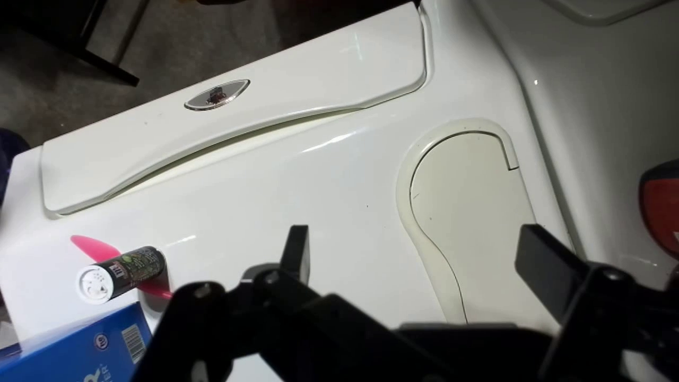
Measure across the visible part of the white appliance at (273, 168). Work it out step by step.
True span ≈ 82.6 cm
Opposite edges: (11, 173), (657, 163)
Span in pixels = √((657 − 11)² + (173 − 163)²) = 646 px
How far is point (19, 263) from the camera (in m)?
0.519
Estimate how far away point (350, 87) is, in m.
0.455
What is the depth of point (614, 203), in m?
0.405
